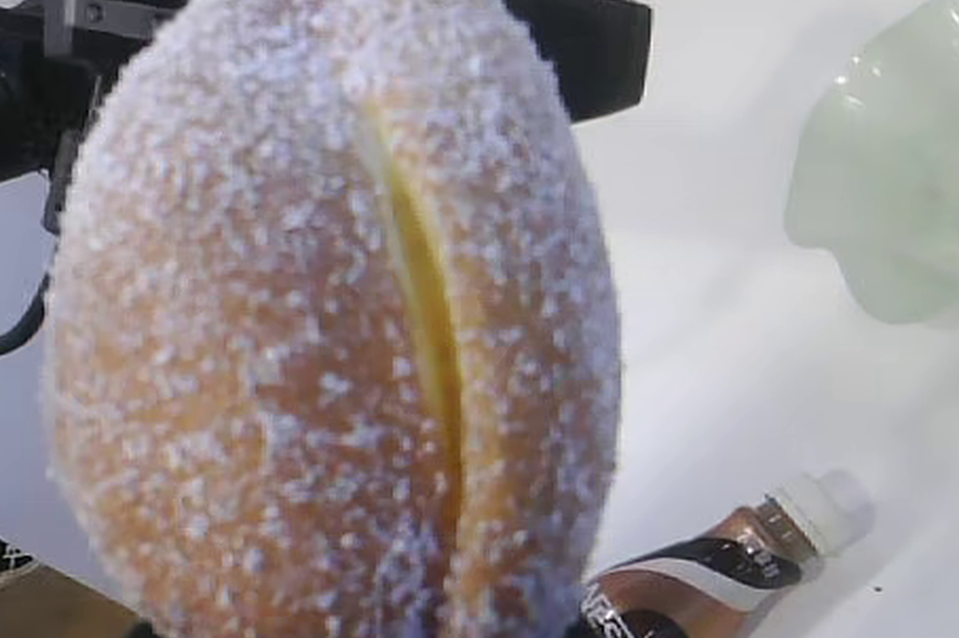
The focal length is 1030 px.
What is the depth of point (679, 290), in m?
0.60
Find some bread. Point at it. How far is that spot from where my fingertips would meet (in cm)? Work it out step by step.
Where the fingertips would meet: pixel (352, 590), depth ≈ 12.1 cm
Bread: pixel (332, 330), depth ≈ 8.2 cm
Forward = object depth - fingertip depth = 8.2 - 12.1 = -3.9 cm
Right of the fingertips ≈ -0.1 cm
Down from the fingertips ≈ -2.9 cm
Straight-line distance = √(forward² + right² + down²) = √((-3.9)² + (-0.1)² + (-2.9)²) = 4.9 cm
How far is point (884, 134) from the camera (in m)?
0.54
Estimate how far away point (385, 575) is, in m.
0.08
